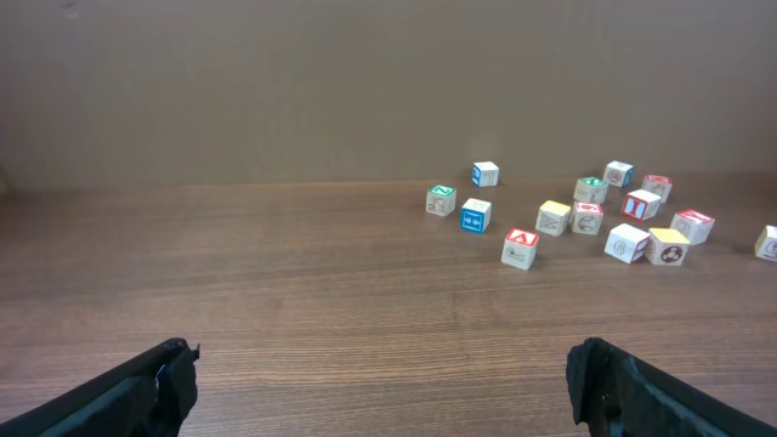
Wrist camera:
sideways move to the small wooden cube near (519, 250):
13.8 cm right
